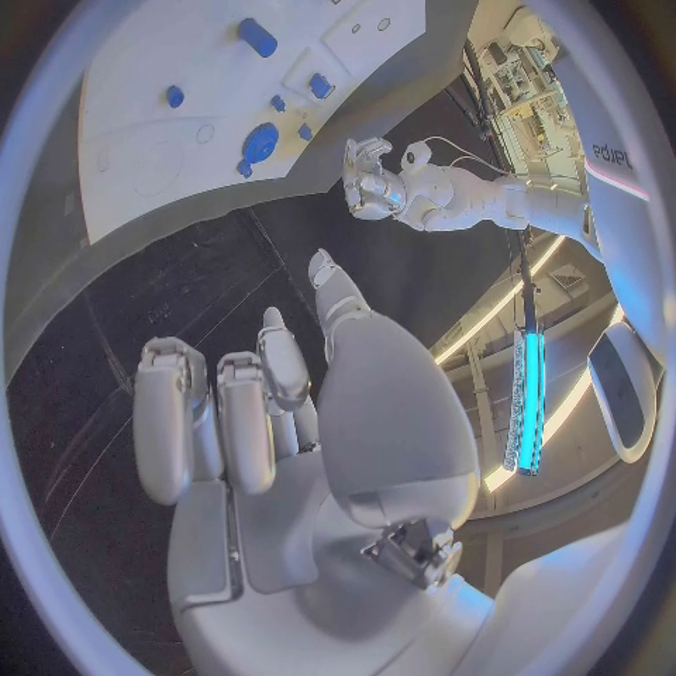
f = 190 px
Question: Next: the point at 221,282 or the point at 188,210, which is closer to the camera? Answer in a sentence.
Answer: The point at 188,210 sits closer.

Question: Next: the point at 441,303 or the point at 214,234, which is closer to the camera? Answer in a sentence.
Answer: The point at 214,234 sits closer.

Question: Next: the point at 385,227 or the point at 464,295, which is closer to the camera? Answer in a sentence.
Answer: The point at 385,227 sits closer.

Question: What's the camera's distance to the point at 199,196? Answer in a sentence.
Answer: The camera is 226 mm from the point at 199,196.

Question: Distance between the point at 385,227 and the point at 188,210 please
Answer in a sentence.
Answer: I'd say 950 mm.

